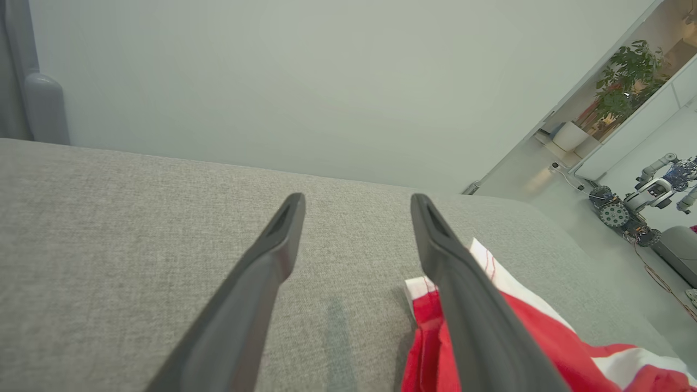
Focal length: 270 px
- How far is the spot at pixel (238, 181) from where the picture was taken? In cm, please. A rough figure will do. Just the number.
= 18
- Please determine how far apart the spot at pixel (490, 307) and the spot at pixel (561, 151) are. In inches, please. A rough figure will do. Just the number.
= 173
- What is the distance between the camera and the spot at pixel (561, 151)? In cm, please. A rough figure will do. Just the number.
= 343
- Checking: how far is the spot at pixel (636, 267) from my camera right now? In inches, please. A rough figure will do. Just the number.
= 69
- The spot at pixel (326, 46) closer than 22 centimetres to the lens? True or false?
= False
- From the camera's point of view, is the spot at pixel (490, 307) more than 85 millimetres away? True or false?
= False
